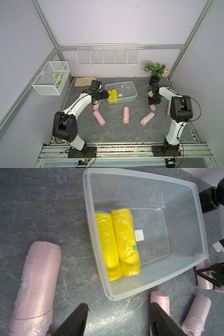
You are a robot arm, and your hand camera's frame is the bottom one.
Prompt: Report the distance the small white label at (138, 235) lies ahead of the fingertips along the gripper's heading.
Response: Something like 212 millimetres.

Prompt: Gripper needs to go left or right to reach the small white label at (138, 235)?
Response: Looks like right.

